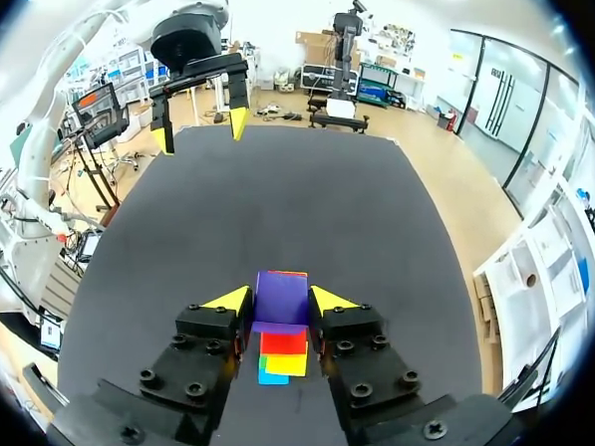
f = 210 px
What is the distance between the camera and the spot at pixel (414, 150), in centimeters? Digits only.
218.4
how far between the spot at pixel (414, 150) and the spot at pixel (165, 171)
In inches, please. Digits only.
102.1
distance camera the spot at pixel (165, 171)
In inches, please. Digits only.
15.9
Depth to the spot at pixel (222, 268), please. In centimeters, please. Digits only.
27.8
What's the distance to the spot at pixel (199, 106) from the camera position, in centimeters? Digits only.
267.8
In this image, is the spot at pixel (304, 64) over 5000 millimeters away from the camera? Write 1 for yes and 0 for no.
0
